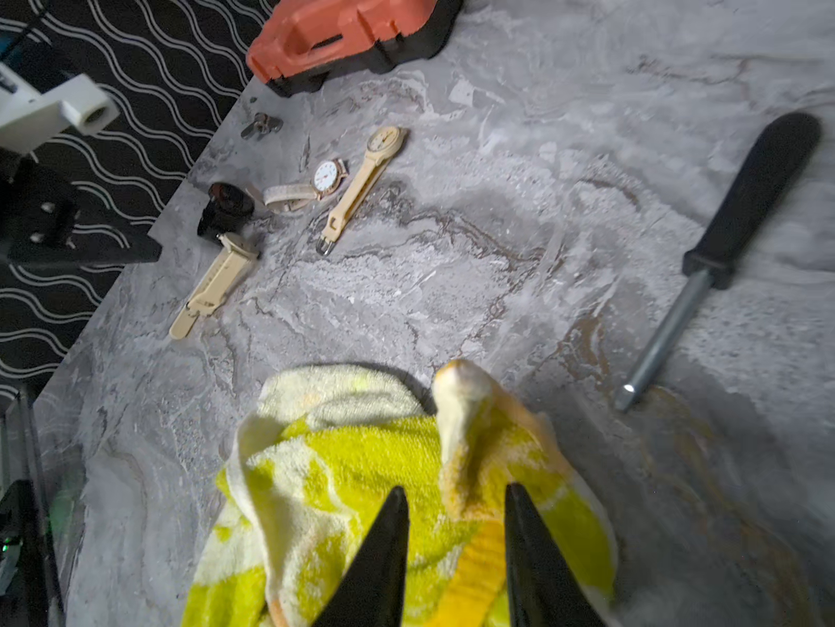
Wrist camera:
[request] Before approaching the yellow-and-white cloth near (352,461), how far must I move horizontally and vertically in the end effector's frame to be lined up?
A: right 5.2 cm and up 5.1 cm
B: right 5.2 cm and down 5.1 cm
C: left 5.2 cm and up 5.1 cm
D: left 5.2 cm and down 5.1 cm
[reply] D
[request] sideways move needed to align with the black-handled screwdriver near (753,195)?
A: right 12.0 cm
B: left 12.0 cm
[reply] A
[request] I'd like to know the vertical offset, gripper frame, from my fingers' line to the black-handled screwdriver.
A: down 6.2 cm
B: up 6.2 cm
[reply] B
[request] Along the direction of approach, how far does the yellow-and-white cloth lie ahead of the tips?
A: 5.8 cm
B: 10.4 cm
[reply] A
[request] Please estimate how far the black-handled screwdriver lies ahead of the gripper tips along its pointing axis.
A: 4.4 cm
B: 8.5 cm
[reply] B
